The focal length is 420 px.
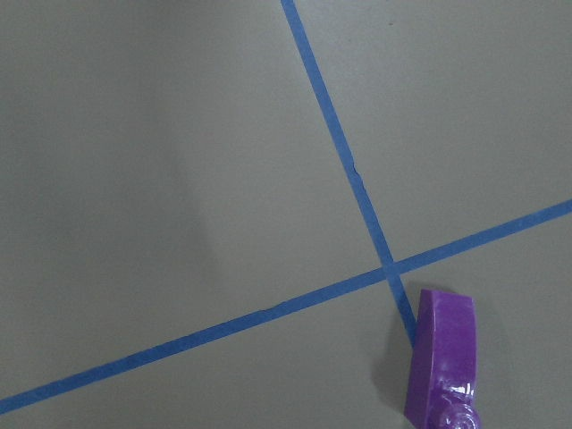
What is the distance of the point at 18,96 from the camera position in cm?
32.8

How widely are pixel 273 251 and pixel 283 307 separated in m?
0.043

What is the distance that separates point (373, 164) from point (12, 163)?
28.3 cm

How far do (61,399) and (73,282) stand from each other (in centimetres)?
8.5

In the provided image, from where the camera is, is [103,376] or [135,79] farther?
[135,79]

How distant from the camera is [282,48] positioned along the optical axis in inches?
13.33

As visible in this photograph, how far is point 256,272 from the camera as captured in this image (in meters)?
0.319

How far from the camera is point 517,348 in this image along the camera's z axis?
12.53 inches

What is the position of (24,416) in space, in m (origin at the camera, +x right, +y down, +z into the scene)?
(-0.193, 0.147, 0.304)

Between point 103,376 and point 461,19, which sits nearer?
point 103,376

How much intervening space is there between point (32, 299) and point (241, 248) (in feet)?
0.531

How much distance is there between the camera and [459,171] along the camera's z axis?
33.2 centimetres

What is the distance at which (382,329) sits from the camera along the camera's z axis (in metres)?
0.317

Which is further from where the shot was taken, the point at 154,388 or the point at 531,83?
the point at 531,83

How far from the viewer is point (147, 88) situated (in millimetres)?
332

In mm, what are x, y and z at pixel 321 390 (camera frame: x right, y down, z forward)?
(26, 130, 311)

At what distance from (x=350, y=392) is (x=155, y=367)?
147 millimetres

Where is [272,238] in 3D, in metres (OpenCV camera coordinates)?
(-0.011, 0.016, 0.322)

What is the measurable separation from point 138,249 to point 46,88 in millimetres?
150

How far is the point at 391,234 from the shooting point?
1.066ft

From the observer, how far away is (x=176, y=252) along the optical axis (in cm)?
31.9
